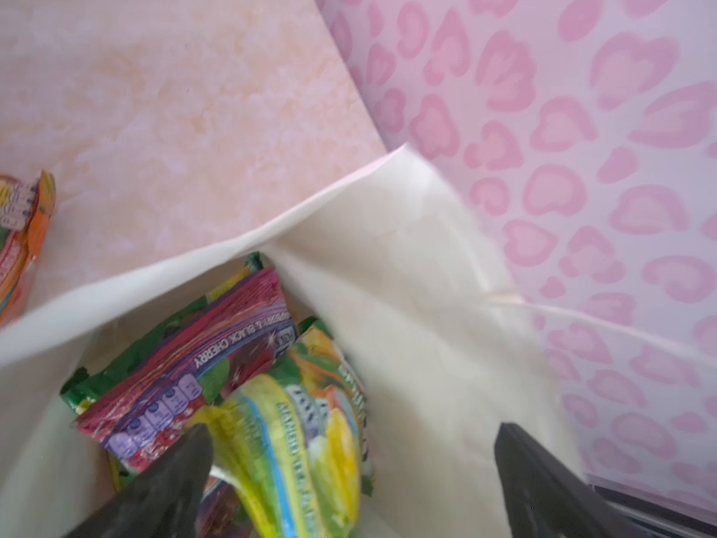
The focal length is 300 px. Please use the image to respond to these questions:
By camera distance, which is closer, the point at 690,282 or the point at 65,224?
the point at 65,224

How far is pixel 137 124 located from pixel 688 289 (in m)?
0.612

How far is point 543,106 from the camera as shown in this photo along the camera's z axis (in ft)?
1.192

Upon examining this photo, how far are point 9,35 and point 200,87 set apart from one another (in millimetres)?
144

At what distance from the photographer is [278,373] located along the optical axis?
161 millimetres

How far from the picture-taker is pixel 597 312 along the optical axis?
0.426 meters

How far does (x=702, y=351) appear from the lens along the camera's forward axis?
1.200ft

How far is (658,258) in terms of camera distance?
1.165 ft

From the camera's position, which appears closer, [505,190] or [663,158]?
[663,158]

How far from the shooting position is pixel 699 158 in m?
0.300

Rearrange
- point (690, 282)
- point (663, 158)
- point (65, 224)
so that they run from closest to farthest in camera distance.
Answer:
point (65, 224) → point (663, 158) → point (690, 282)

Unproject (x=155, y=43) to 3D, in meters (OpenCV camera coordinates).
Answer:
(-0.211, -0.220, 0.308)

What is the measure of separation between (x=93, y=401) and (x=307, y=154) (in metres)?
0.318

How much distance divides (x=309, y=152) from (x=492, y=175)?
0.863 feet

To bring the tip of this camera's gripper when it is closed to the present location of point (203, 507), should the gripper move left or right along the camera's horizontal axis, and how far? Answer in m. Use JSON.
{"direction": "left", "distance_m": 0.074}

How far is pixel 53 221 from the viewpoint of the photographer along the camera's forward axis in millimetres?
242

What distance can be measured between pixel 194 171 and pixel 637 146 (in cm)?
46.7

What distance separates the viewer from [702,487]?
430 millimetres

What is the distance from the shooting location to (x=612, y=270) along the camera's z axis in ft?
1.284

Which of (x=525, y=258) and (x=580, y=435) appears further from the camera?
(x=580, y=435)

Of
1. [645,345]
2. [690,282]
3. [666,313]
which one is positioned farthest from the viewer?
[645,345]

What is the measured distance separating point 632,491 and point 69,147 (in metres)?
0.862

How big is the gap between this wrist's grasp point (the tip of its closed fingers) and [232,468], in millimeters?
67

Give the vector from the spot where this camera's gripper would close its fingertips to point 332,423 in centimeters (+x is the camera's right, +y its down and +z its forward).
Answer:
(-1.1, 2.3, 5.9)

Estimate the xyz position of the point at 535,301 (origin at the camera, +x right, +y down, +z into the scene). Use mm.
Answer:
(279, 48, 481)

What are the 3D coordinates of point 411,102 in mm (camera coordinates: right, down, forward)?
(82, -243, 472)

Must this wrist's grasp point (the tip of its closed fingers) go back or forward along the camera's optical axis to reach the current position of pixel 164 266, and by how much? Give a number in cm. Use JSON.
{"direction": "back", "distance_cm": 3.0}
